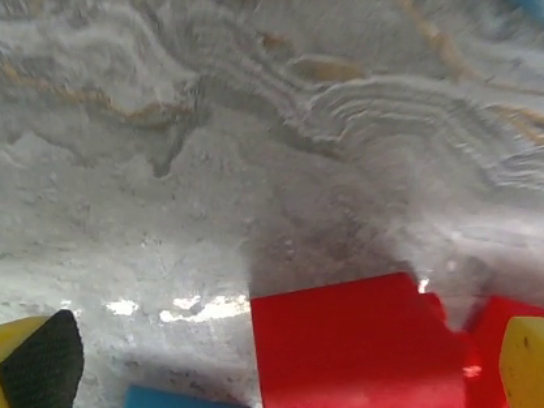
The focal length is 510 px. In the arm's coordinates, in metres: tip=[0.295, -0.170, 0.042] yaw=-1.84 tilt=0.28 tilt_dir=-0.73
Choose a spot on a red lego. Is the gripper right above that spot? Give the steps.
Red lego: pixel (360, 364)
Spot straight below the gripper: (270, 279)
Offset right in the image ≈ 0.014 m
Offset up in the image ≈ -0.005 m
Image right, in the arm's axes = (cos(yaw), sin(yaw)) = (cos(-1.84), sin(-1.84)) = (-0.266, -0.964)
Image up, in the arm's axes = (-sin(yaw), cos(yaw)) = (0.964, -0.266)
Move = offset right × image right + offset up × image up = 0.014 × (-0.266, -0.964) + (-0.005) × (0.964, -0.266) = (-0.009, -0.012) m
Target = tip + move = (0.295, -0.170) + (-0.009, -0.012) = (0.286, -0.182) m
Length of the move = √((-0.009)² + (-0.012)²) = 0.015 m
Lined up (within 0.02 m)? 0.015 < 0.02, so yes
